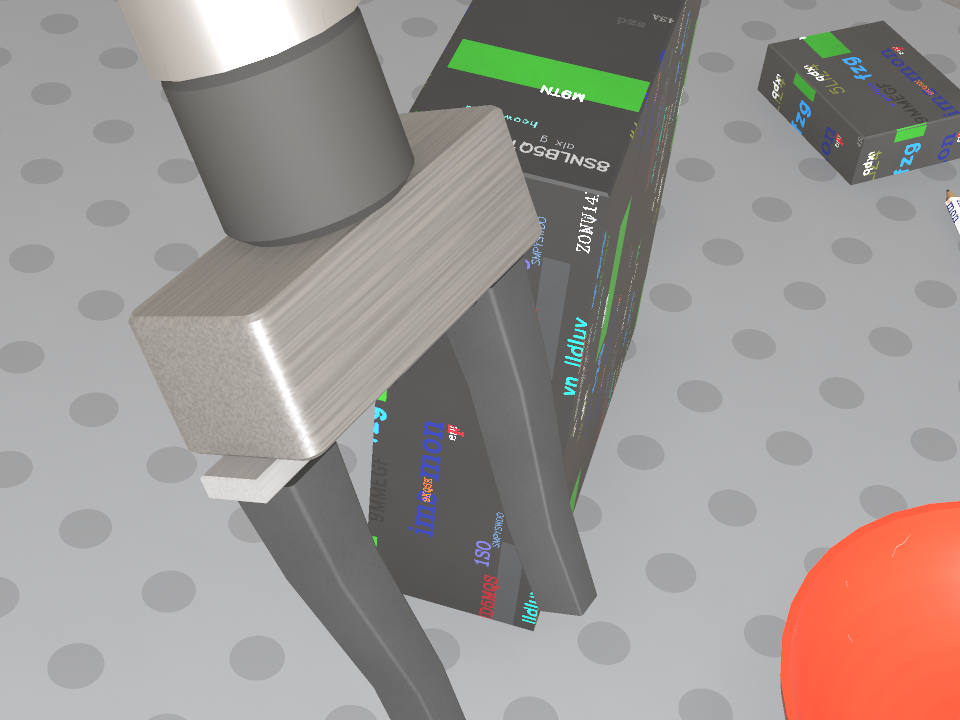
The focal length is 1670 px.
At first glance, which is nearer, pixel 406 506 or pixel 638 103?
pixel 638 103

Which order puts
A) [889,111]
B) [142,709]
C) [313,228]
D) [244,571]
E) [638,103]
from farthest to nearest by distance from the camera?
[889,111] → [244,571] → [142,709] → [638,103] → [313,228]

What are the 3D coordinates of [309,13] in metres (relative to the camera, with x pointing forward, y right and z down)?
(0.330, -0.034, -0.068)

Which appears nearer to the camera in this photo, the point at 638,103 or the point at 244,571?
the point at 638,103

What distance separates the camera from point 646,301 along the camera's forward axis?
0.71 meters

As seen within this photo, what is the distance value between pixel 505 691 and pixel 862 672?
0.12m

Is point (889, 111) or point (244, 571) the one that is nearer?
point (244, 571)

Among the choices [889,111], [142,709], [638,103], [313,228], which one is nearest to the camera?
[313,228]

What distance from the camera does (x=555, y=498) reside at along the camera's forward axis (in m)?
0.43

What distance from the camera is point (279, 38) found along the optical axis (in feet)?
1.08

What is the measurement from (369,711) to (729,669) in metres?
0.12

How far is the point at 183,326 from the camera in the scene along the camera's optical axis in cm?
33.6

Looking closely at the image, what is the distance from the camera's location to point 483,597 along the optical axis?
571mm

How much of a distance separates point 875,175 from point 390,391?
0.35 metres

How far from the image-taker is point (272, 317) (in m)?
0.33

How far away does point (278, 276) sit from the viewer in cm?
33.9

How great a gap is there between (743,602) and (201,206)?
295 mm

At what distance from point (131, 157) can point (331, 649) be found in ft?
0.93

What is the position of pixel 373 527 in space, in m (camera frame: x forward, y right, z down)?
(0.563, -0.036, 0.056)

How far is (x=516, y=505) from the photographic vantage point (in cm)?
43.2

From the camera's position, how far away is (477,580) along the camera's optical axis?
566mm

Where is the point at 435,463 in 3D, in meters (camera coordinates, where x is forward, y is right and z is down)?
(0.534, -0.014, 0.033)

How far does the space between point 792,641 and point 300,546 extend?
224mm
